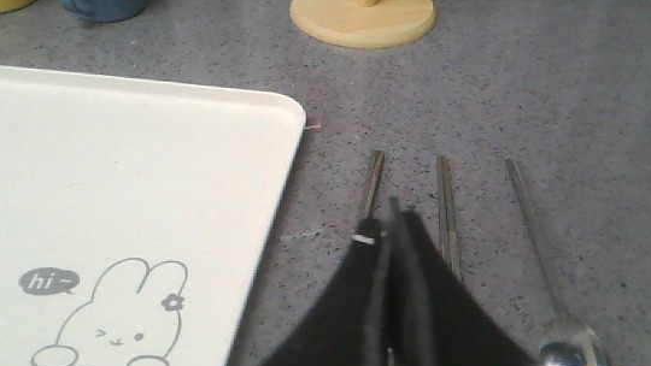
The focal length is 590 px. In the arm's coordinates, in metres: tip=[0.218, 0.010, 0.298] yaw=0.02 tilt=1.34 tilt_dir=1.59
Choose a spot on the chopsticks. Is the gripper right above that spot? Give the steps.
Chopsticks: pixel (374, 181)
Spot straight below the gripper: below the picture
Offset right in the picture: about -0.009 m
Offset up in the picture: about 0.226 m
Picture right, in the arm's axes = (cos(yaw), sin(yaw)) = (cos(0.02), sin(0.02)) = (1.000, 0.020)
Picture up, in the arm's axes = (-sin(yaw), cos(yaw)) = (-0.020, 1.000)
Move = offset right * picture right + offset up * picture up = -0.009 * (1.000, 0.020) + 0.226 * (-0.020, 1.000) = (-0.014, 0.226) m
Target = tip + move = (0.218, 0.010) + (-0.014, 0.226) = (0.204, 0.236) m
Distance to move = sqrt((-0.014)^2 + 0.226^2) = 0.226 m
Lined up (within 0.02 m)? 0.226 >= 0.02, so no
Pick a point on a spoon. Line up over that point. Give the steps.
Spoon: pixel (547, 276)
Spot straight below the gripper: below the picture
Offset right in the picture: about 0.093 m
Offset up in the picture: about 0.156 m
Picture right, in the arm's axes = (cos(yaw), sin(yaw)) = (cos(0.02), sin(0.02)) = (1.000, 0.020)
Picture up, in the arm's axes = (-sin(yaw), cos(yaw)) = (-0.020, 1.000)
Move = offset right * picture right + offset up * picture up = 0.093 * (1.000, 0.020) + 0.156 * (-0.020, 1.000) = (0.090, 0.158) m
Target = tip + move = (0.218, 0.010) + (0.090, 0.158) = (0.308, 0.168) m
Distance to move = sqrt(0.090^2 + 0.158^2) = 0.182 m
Lined up before the move (within 0.02 m)? 0.182 >= 0.02, so no
